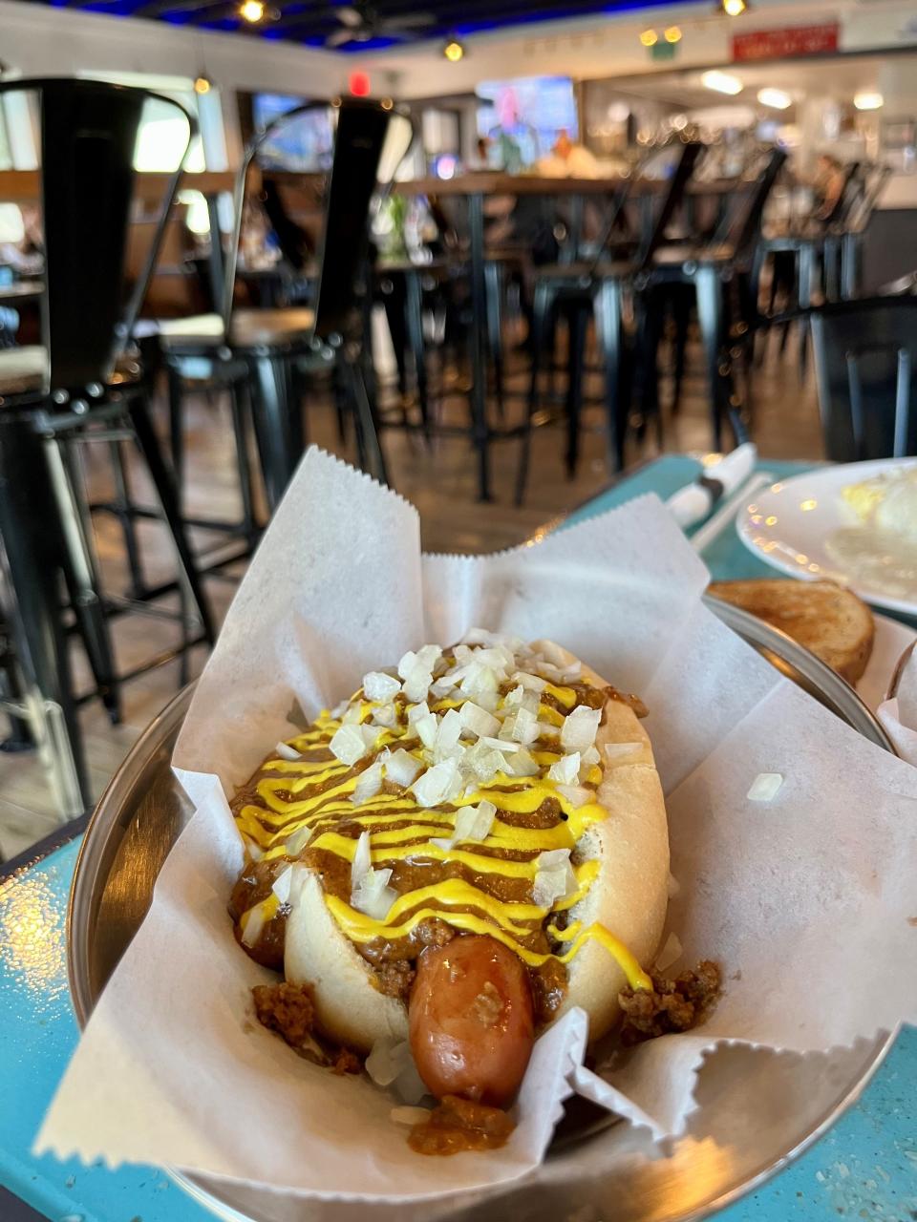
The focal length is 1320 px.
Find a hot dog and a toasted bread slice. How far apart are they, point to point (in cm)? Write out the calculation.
Hot dog: at (458, 859), depth ≈ 36.4 cm
Toasted bread slice: at (811, 618), depth ≈ 54.1 cm
Difference in the image plane ≈ 15.8 cm
Depth difference = 54.1 − 36.4 = 17.7 cm
Straight-line distance = √(difference in the image plane² + depth difference²) = √(15.8² + 17.7²) = 23.7 cm
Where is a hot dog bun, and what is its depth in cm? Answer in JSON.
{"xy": [603, 902], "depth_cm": 36.0}
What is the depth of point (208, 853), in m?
0.393
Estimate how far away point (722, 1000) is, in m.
0.359
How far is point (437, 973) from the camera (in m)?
0.343
